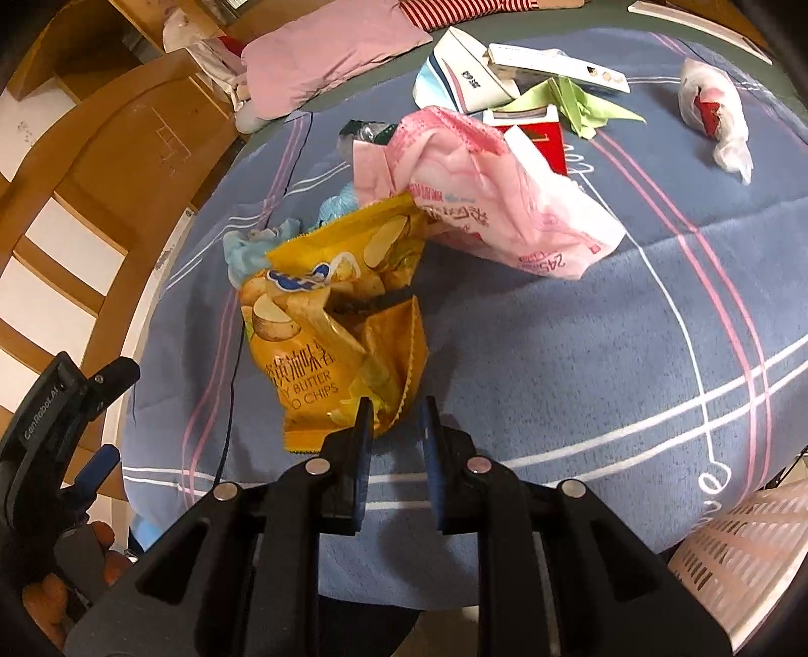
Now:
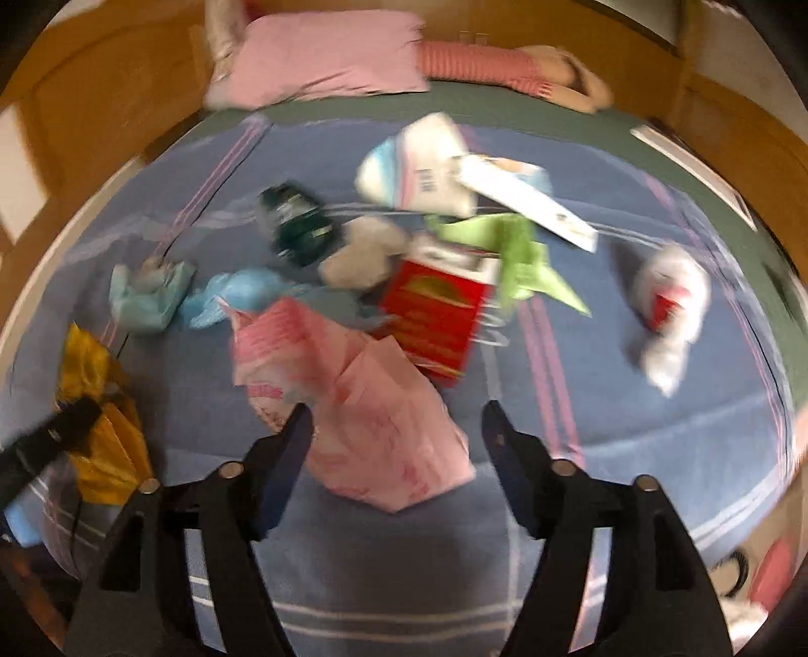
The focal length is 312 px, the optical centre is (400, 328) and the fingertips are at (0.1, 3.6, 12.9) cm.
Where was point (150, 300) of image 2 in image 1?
[268, 244]
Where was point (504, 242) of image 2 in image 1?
[557, 93]
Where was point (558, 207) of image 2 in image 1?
[587, 63]
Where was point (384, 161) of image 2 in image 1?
[432, 79]
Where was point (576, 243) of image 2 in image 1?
[616, 88]
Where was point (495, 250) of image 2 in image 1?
[553, 102]
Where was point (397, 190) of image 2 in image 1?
[452, 96]
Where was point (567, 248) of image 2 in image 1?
[611, 98]
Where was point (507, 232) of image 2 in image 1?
[555, 86]
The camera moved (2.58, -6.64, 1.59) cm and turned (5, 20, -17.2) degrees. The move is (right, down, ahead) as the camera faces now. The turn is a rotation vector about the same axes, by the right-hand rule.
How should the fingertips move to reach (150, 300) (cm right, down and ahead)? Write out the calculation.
In image 1: (268, 244)
Lens distortion: too large to triangulate
Estimated depth: about 17.7 cm
Right of the camera: about -18.7 cm
Down from the camera: about -2.1 cm
From the fingertips = (right, down, depth) - fingertips = (-18.7, -2.1, 17.7) - (0.1, 3.6, 12.9) = (-18.8, -5.7, 4.8) cm
Is that point where the fingertips would close? no
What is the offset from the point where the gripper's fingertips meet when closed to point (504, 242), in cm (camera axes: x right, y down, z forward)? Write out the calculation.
In image 1: (557, 93)
Lens distortion: too large to triangulate
Estimated depth: about 19.9 cm
Right of the camera: about 7.2 cm
Down from the camera: about -5.9 cm
From the fingertips = (right, down, depth) - fingertips = (7.2, -5.9, 19.9) - (0.1, 3.6, 12.9) = (7.1, -9.5, 7.0) cm
Is that point where the fingertips would close? no
